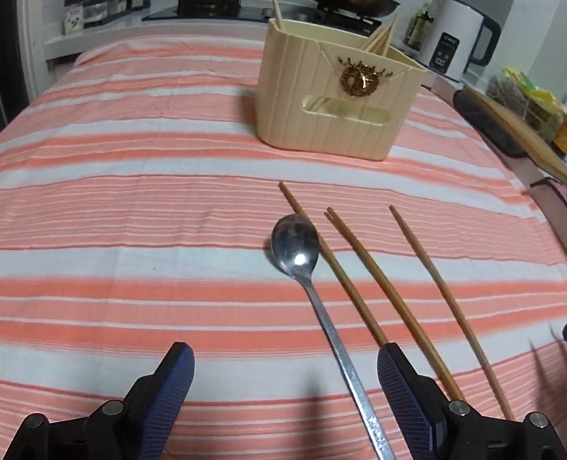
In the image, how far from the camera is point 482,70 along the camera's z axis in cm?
74.0

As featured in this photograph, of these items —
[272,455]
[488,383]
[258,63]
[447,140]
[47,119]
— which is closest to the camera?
[272,455]

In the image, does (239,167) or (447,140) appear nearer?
(239,167)

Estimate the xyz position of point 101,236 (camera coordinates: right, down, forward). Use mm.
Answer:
(-140, 1, 202)

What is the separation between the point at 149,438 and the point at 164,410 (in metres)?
0.014

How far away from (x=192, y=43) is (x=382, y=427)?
701mm

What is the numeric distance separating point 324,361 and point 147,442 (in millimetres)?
130

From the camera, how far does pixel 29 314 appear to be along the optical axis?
14.6cm

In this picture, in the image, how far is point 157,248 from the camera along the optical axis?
0.204 meters

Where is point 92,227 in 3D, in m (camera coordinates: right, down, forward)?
(-0.152, -0.006, 0.205)

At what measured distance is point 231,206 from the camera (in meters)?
0.246

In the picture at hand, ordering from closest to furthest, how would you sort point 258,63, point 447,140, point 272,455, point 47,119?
point 272,455 → point 47,119 → point 447,140 → point 258,63

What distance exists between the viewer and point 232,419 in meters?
0.137

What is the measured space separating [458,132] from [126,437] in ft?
2.090

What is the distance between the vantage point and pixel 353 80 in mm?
262

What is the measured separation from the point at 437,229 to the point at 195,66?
0.465 m

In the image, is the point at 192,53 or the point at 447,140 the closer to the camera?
the point at 447,140

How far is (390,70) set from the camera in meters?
0.255

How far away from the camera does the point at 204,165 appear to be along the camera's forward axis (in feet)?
0.901

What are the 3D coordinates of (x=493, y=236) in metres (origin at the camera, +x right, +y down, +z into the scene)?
(0.255, -0.001, 0.300)

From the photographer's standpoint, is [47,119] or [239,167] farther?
[47,119]

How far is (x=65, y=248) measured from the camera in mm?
187

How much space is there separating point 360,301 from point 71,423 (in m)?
0.186
